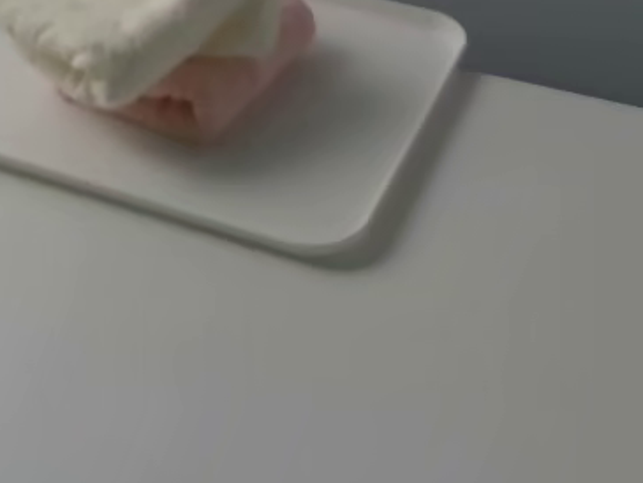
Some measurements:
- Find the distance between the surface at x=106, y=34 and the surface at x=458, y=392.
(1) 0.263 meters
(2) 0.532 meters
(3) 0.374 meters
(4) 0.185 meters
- 1
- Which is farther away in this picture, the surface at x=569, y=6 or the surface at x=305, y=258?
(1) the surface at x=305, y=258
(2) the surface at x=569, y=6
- 2
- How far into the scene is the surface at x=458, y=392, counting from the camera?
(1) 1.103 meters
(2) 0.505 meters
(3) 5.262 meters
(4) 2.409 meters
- 2
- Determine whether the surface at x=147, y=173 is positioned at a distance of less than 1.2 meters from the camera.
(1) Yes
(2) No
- 1
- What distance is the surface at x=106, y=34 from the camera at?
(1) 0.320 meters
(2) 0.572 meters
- 2
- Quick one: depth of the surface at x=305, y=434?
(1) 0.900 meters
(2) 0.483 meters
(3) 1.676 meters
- 2
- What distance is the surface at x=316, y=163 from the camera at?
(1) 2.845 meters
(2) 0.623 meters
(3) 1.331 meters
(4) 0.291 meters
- 2
